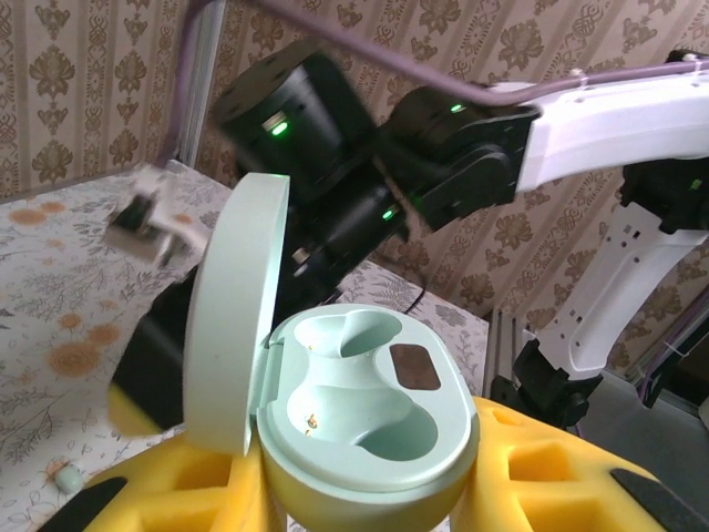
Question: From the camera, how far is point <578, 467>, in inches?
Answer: 2.5

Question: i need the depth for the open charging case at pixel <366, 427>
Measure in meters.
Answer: 0.078

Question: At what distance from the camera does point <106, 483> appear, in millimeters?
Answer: 61

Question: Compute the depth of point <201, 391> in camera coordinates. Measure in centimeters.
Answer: 6.2

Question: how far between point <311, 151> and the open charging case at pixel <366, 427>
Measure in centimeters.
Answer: 16.5

